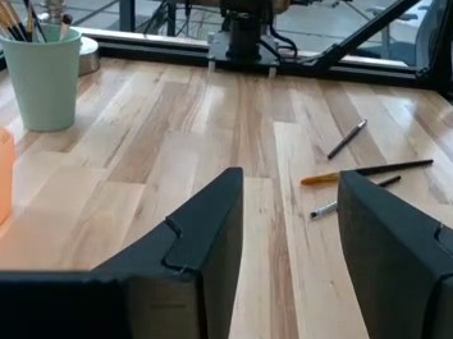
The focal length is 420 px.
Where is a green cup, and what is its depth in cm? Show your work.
Position in the image: (42, 63)
Opposite edges: (13, 87), (77, 70)
Span in pixels = sqrt((77 - 13)**2 + (87 - 70)**2) = 66 px
True span ~ 6.9 cm
Depth = focal length * true span / span in pixels = 420 * 6.9 / 66 = 43.9 cm
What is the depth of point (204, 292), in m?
0.061
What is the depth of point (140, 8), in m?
2.118
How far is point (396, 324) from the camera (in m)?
0.075
